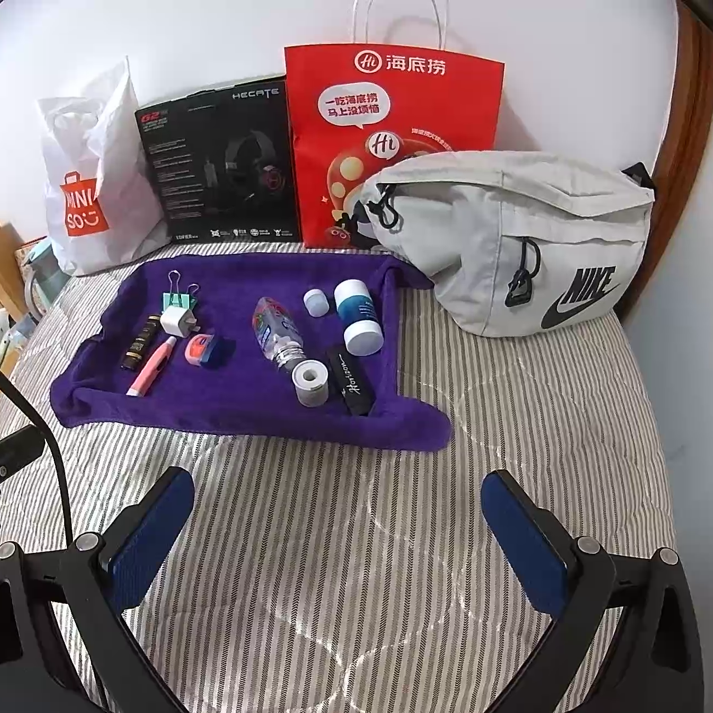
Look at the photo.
<question>With x growing to the right, is centre_x minus the grey Nike pouch's x less than zero?</question>
<answer>yes</answer>
<question>To guide a person at the camera from the grey Nike pouch to the tape roll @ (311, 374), do I say go left or right?</question>
<answer>left</answer>
